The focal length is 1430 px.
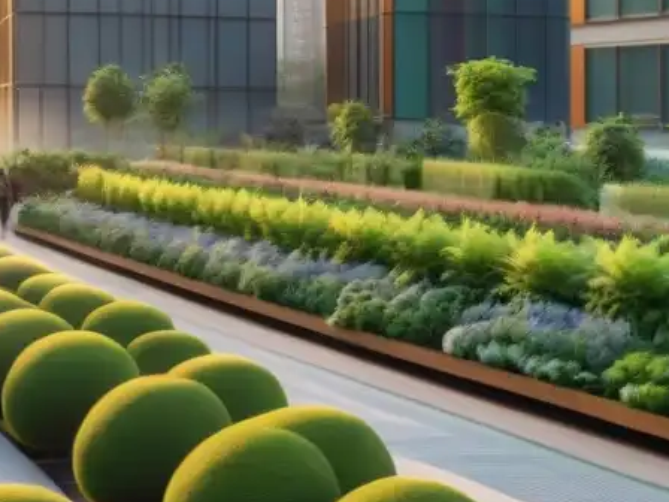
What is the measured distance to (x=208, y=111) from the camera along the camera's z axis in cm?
7276

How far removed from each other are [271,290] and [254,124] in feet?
175

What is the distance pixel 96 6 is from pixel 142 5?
2341 millimetres

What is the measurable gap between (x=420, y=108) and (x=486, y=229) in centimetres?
4237

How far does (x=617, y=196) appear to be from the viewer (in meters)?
24.6

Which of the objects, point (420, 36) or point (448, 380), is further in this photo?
point (420, 36)

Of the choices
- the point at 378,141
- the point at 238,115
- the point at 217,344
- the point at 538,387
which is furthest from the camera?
the point at 238,115

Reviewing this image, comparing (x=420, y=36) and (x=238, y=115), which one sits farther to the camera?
(x=238, y=115)

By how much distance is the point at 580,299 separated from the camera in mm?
15008

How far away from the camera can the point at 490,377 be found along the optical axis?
14.9 metres

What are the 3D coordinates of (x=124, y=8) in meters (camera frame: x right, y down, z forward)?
(-10.54, -12.18, 71.49)

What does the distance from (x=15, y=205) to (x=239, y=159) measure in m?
9.50

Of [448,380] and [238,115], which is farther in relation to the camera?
[238,115]

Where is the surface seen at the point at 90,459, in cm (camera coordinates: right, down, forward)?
(-171, 145, 1019)

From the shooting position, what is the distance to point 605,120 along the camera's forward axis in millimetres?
34966

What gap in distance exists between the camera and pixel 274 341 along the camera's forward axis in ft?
62.1

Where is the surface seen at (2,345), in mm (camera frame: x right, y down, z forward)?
(-3066, 868, 13382)

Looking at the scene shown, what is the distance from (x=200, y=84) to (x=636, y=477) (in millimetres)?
62769

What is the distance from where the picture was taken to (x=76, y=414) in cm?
1183

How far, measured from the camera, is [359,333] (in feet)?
57.9

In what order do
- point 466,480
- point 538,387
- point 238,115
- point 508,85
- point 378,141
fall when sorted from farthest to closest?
point 238,115 → point 378,141 → point 508,85 → point 538,387 → point 466,480

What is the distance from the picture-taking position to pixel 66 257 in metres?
31.1

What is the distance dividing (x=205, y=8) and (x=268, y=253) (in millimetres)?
52836
